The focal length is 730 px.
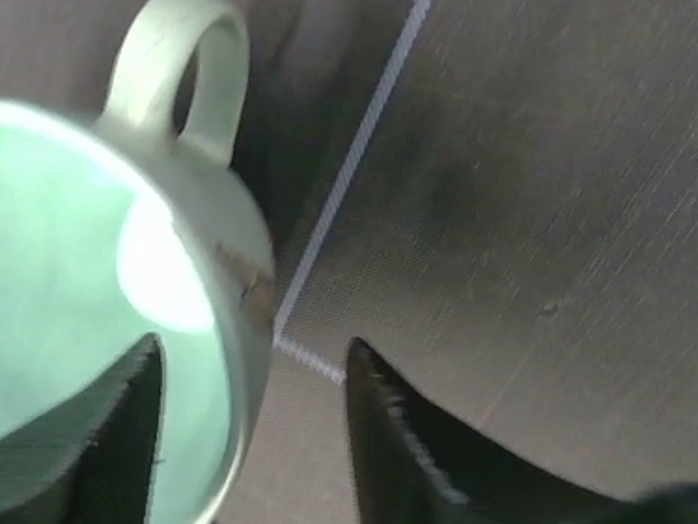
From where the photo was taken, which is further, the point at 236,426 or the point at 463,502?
the point at 236,426

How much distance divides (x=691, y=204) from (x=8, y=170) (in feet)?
0.431

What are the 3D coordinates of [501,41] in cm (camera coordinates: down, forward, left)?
(-4.2, 14.3, -2.8)

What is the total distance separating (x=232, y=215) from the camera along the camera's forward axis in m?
0.129

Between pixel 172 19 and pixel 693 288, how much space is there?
0.359 feet

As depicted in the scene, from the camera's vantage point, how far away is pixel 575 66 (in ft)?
0.462

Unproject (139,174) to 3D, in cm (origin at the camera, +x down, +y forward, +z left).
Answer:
(-1.3, 10.8, 3.2)

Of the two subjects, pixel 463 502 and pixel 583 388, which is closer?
pixel 463 502

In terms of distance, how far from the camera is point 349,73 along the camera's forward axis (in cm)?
15.4

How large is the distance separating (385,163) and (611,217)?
0.046 m

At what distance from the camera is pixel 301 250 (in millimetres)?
173

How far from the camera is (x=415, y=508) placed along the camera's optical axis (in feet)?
0.291

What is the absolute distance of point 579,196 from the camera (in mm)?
149

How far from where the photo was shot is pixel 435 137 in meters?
0.154

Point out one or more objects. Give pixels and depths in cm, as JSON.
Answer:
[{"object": "mint green cup", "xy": [30, 275], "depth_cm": 16.4}]

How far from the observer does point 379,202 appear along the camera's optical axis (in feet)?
0.534

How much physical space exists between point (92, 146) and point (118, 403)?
39mm
